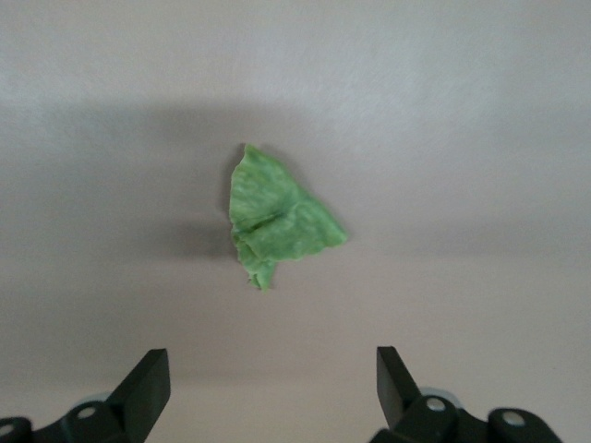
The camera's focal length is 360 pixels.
Input: Give me the depth of pixel (116, 16). (Unit: cm)
Output: ~26.4cm
Input: Estimate the distance that separates the lettuce seen at (277, 217) and pixel (116, 16). (Unit: cm)
Output: ~19.4cm
Input: Looking at this photo, what's the depth of the lettuce seen at (277, 217)? (Unit: cm)
Output: ~29.9cm
Input: What is the direct line distance between pixel (406, 265) and pixel (22, 47)? (Unit: cm)
Output: ~36.0cm
